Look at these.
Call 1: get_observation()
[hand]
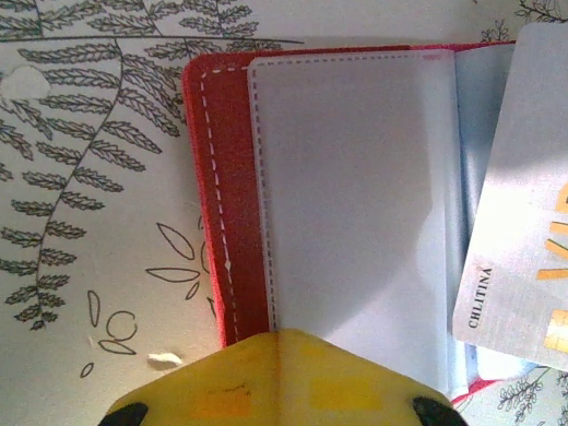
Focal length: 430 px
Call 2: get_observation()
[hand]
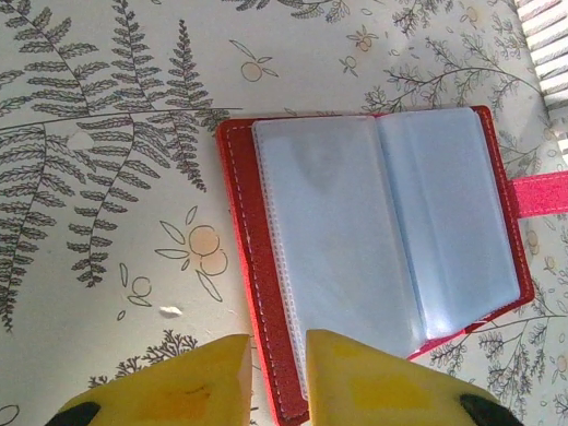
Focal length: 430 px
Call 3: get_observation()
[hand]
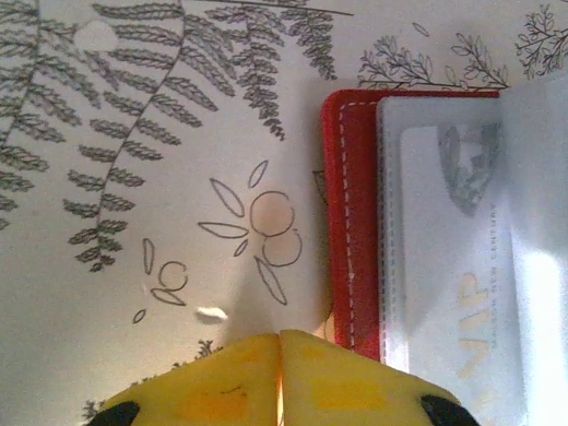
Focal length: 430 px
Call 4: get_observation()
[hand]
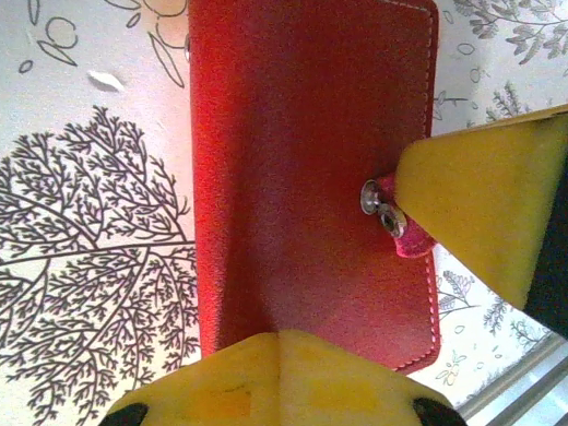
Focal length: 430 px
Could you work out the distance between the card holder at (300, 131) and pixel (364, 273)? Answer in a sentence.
The straight-line distance between the card holder at (300, 131) and pixel (364, 273) is 40 millimeters.
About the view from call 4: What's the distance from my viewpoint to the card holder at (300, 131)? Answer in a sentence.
From where the picture was taken, the card holder at (300, 131) is about 94 millimeters away.
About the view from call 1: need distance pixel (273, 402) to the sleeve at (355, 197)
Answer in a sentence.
From pixel (273, 402) to the sleeve at (355, 197) it is 49 millimeters.
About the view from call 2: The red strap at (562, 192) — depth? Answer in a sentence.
Measured from the camera, the red strap at (562, 192) is 220 millimeters away.
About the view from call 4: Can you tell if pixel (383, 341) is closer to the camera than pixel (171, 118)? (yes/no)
no
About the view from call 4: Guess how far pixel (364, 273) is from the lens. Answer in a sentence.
Seen from the camera, pixel (364, 273) lies at a depth of 109 millimeters.
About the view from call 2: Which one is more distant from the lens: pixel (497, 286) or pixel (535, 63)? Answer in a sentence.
Comparing pixel (535, 63) and pixel (497, 286), the more distant object is pixel (535, 63).
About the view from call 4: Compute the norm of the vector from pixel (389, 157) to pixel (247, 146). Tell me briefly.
Straight-line distance, pixel (389, 157) to pixel (247, 146): 41 millimeters.
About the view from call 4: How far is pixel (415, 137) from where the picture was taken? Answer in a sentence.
Relative to the camera, pixel (415, 137) sits at a depth of 114 millimeters.
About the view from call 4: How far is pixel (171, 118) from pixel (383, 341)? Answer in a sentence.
The distance from pixel (171, 118) to pixel (383, 341) is 79 millimeters.
